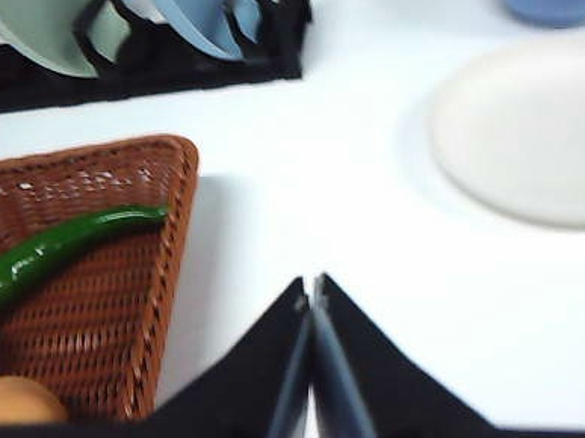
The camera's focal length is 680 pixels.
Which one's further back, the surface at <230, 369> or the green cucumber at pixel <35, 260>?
The green cucumber at pixel <35, 260>.
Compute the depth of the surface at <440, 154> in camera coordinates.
46.8 centimeters.
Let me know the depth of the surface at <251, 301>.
43.7 centimeters.
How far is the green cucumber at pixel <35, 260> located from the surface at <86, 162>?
7.4 centimeters.
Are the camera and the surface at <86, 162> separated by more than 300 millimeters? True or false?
True.
